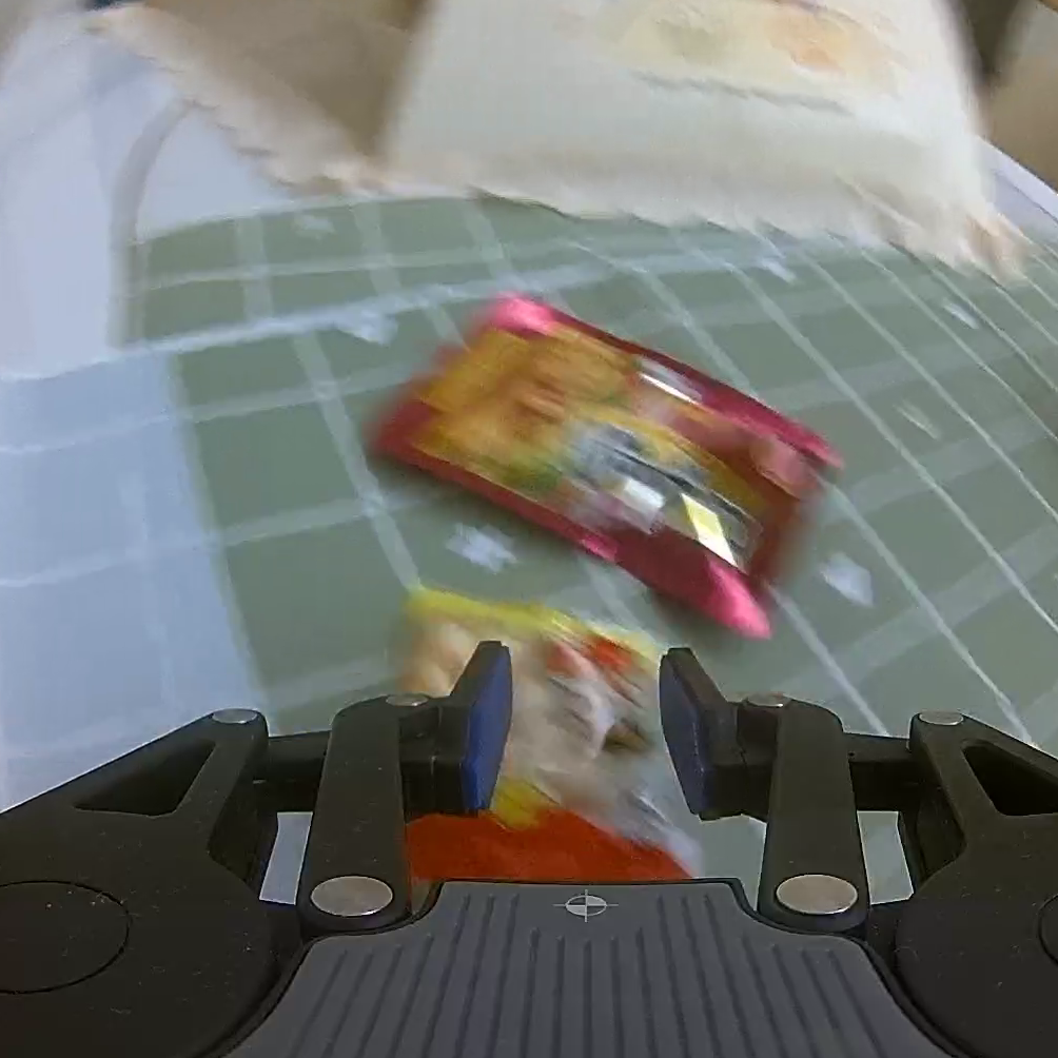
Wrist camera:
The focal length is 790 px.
versus the cream dome-shaped food cover at (x=687, y=3), the red snack bag at (x=603, y=456) in camera depth: closer
In this shot, the vertical image direction of the red snack bag at (x=603, y=456) with respect to the cream dome-shaped food cover at (x=687, y=3) is down.
